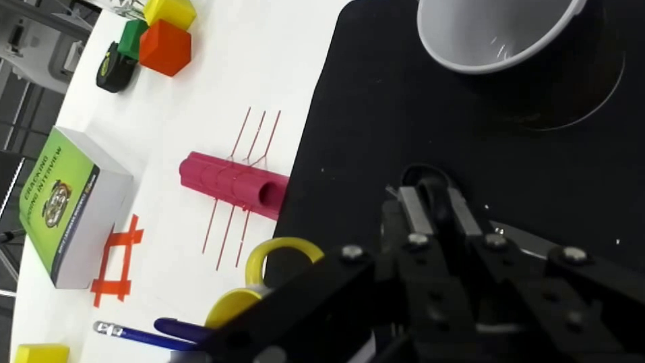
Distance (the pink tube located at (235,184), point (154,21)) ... 0.333 m.
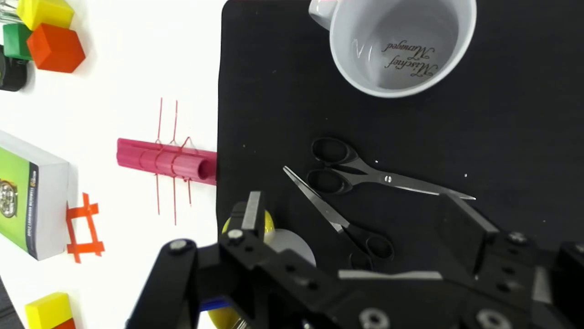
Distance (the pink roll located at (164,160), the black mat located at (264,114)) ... 0.151 m.
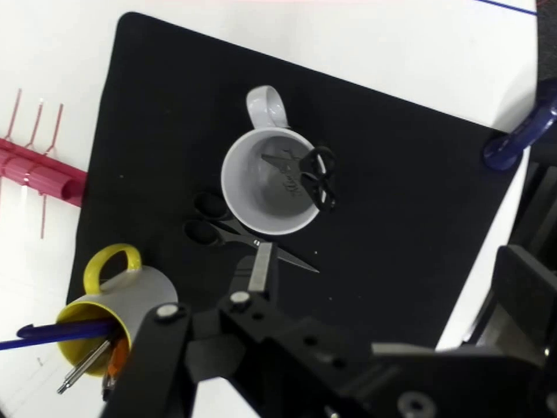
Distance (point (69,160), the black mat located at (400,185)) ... 0.373 m.
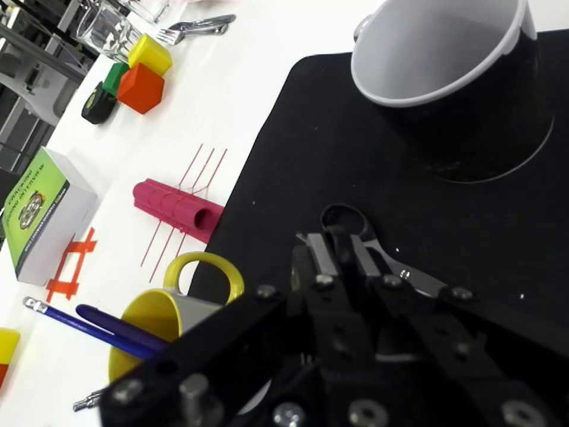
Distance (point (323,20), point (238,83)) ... 0.126 m.
